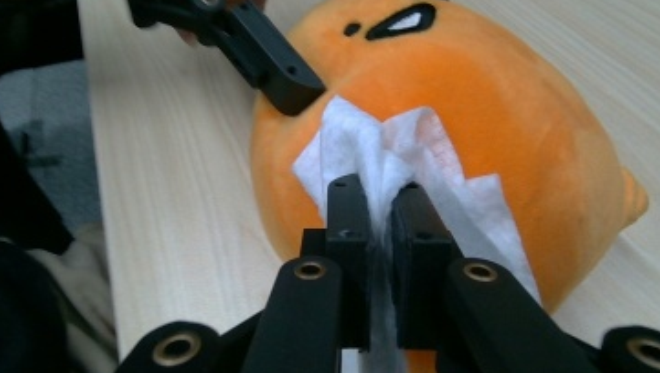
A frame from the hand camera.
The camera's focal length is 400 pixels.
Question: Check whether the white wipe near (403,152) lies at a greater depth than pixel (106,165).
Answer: nope

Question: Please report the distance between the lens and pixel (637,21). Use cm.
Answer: 26 centimetres

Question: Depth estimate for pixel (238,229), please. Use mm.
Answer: 206 millimetres

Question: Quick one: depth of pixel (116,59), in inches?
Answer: 12 inches

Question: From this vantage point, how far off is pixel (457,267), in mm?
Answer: 68 millimetres

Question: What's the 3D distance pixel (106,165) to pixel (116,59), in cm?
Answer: 11 centimetres

